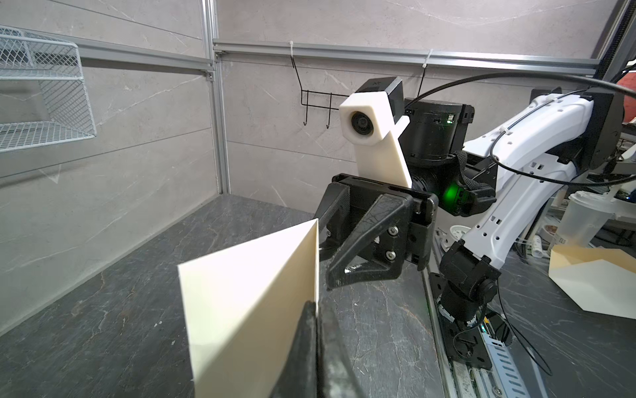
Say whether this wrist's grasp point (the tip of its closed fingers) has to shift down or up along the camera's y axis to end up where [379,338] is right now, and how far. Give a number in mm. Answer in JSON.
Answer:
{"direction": "down", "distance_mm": 209}

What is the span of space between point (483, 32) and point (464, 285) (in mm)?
552

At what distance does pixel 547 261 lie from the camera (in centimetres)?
64.6

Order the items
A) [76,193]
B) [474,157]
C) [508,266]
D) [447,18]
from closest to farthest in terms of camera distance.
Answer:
[474,157] < [76,193] < [447,18] < [508,266]

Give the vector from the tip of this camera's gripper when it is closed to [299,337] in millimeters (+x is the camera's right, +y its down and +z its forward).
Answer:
(-5, -4, -20)

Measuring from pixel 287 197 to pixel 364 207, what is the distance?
67.9 cm

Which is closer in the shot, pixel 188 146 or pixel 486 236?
pixel 486 236

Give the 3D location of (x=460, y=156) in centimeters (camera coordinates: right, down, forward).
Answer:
(16.1, -3.4, 25.0)

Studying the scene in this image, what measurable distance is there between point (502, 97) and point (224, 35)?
0.823 m

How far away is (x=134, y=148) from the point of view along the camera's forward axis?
55.3cm

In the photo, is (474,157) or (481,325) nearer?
(474,157)

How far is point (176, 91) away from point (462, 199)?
29.26 inches

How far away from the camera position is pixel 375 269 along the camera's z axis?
0.173 meters

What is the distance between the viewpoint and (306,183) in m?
0.819

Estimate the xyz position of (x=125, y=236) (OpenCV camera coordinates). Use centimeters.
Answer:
(-48.6, 11.5, 56.2)

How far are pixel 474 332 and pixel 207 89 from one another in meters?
0.944

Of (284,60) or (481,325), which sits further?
(284,60)

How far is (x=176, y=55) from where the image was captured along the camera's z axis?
0.597 meters

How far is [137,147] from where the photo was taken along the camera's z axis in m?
0.559

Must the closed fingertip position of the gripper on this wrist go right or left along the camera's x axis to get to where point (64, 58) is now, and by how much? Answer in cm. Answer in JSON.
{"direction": "left", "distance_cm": 37.4}

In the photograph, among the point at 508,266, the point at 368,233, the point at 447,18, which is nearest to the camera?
the point at 368,233

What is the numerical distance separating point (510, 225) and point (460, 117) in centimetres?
26.4

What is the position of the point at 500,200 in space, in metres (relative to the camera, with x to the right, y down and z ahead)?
(0.322, 0.019, 0.392)

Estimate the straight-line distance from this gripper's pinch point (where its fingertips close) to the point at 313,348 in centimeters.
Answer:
2.3

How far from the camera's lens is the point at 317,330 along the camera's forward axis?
7.8 centimetres

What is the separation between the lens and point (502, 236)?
38.0 centimetres

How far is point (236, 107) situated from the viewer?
79.0 centimetres
